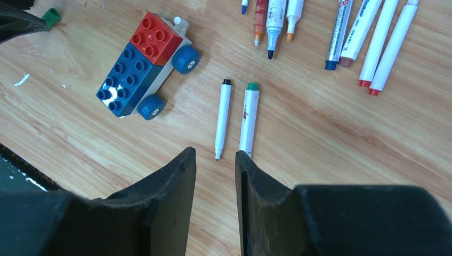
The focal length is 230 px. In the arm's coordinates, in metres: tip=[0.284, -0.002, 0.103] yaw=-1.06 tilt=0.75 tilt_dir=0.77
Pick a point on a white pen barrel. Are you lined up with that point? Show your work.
White pen barrel: pixel (409, 12)
Going straight down, the gripper lands at: (238, 130)
Error right in the picture ≈ 0.135 m
Error up in the picture ≈ 0.101 m
Picture right, in the arm's axes = (cos(yaw), sin(yaw)) = (cos(-1.06), sin(-1.06)) = (0.489, -0.872)
Picture up, in the arm's axes = (-sin(yaw), cos(yaw)) = (0.872, 0.489)
Move = error right * picture right + error up * picture up = 0.135 * (0.489, -0.872) + 0.101 * (0.872, 0.489) = (0.154, -0.068) m
Goal = tip + move = (0.284, -0.002) + (0.154, -0.068) = (0.438, -0.070) m
Length of the move = sqrt(0.154^2 + (-0.068)^2) = 0.168 m
Lined up (within 0.02 m)? 0.168 >= 0.02, so no
